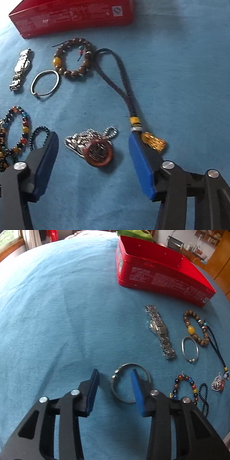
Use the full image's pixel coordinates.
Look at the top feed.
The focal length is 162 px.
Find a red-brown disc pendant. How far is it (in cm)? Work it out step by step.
Position in the image: (99, 150)
Endpoints: (82, 153), (113, 153)
Size in pixels = 113 - 82 = 31 px
Real size: about 3.0 cm
Distance = focal length * real size / size in pixels = 162 * 3.0 / 31 = 15.7 cm
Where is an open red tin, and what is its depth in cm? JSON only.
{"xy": [72, 16], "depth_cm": 26.2}
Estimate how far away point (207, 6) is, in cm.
24.2
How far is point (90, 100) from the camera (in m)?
0.198
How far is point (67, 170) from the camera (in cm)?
15.8
